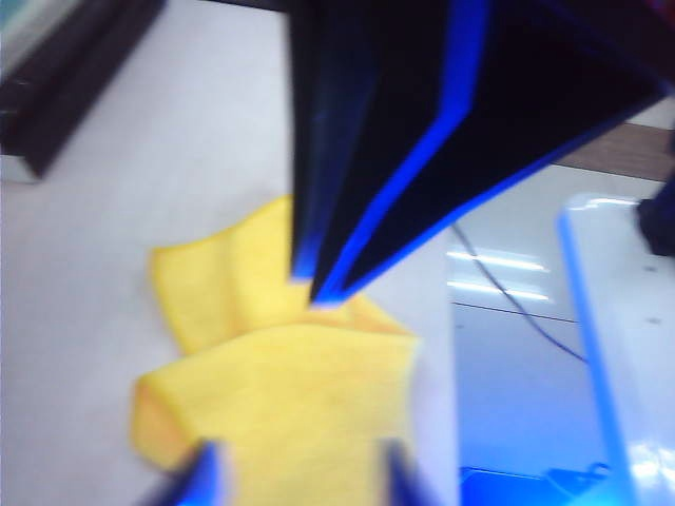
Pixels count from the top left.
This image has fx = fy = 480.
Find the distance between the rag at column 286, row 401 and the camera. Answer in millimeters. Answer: 261 mm
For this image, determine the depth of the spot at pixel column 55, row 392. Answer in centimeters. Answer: 28.0 cm
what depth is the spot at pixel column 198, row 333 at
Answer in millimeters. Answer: 306 mm
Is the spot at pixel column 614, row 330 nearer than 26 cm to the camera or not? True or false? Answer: false
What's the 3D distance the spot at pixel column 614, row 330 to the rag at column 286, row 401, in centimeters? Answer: 24.6 cm
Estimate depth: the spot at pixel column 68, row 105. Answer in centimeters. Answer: 39.3 cm
